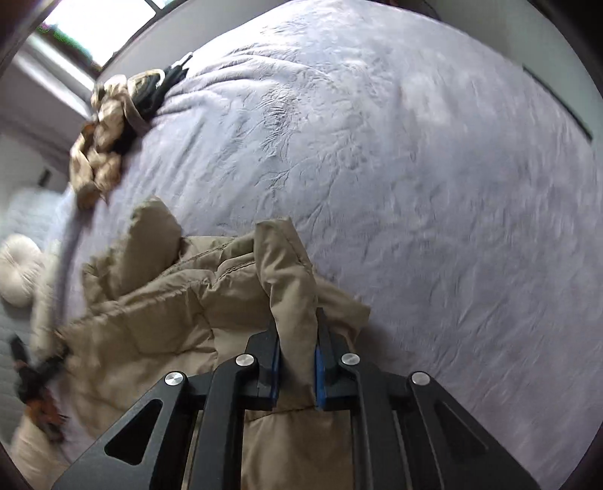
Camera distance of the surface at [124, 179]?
46.0 cm

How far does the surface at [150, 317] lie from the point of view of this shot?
15.9 cm

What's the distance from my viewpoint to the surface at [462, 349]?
12.6 cm

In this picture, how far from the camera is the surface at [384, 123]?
20.6 cm

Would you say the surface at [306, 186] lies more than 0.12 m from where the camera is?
Yes

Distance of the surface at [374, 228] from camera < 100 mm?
No

